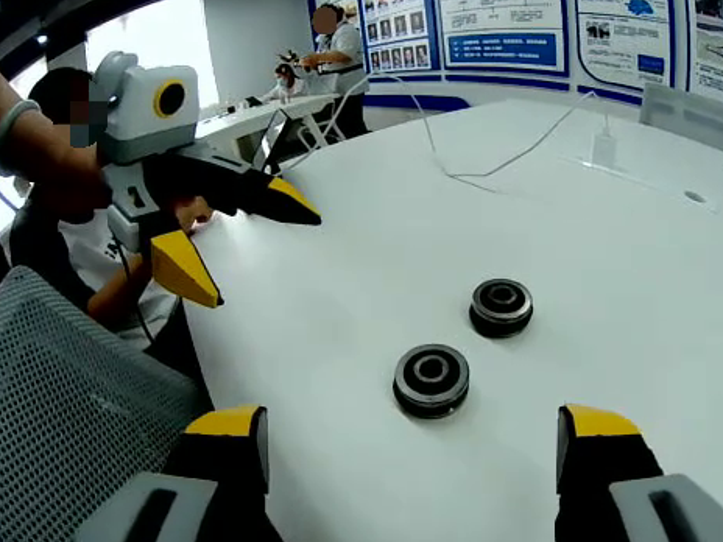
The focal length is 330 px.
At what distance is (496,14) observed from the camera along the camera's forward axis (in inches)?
67.96

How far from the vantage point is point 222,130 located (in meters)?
1.606

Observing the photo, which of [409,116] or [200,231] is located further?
[409,116]

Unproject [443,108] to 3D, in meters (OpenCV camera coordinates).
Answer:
(0.705, -1.481, 2.674)

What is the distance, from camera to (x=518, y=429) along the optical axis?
0.486 feet

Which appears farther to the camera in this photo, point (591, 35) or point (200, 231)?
point (591, 35)

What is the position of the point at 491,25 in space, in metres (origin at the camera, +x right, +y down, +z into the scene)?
(0.892, -1.831, 1.814)

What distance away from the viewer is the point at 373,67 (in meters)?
3.091

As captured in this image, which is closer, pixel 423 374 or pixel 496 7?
pixel 423 374

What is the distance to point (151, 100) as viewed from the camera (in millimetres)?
162

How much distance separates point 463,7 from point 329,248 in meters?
2.675

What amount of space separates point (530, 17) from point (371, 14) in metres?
1.823

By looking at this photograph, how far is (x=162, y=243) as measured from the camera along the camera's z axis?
5.76 inches

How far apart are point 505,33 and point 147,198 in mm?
2578

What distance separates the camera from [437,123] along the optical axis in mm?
739

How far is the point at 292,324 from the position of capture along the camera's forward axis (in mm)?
253

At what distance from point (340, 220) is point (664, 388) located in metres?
0.357
